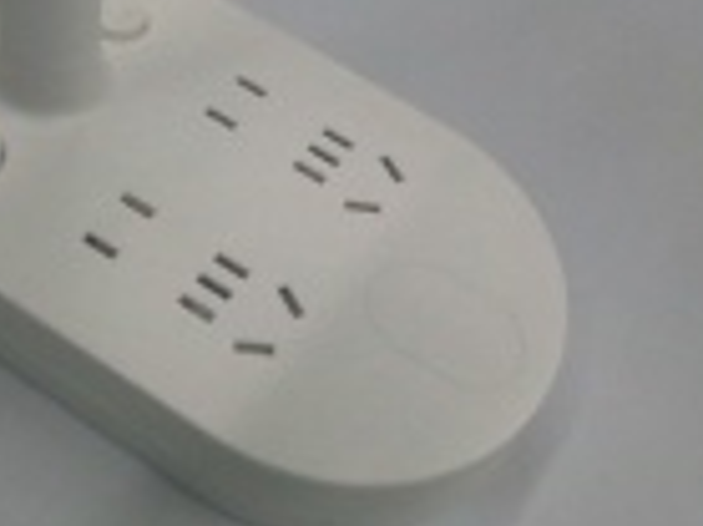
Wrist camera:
Prompt: Camera-to-point at (381,285) range, in centimeters?
Response: 23.4 centimetres.

Prompt: What distance separates the point at (12,412) from the camera, in centimeters?
Response: 23.3 centimetres.

Prompt: How far back from the lens is the point at (240,22), in centimeters?
Response: 26.6 centimetres.

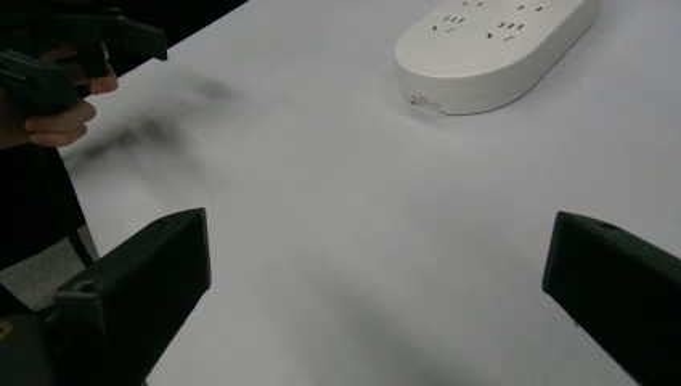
Prompt: Camera-to-point at (175,354) range, in centimeters?
Response: 18.4 centimetres.

Prompt: What distance separates the point at (169,264) from the camera, in centimeters?
Response: 7.6 centimetres.

Prompt: How far back from the lens is the point at (591,341), in centimeters?
Response: 13.2 centimetres.

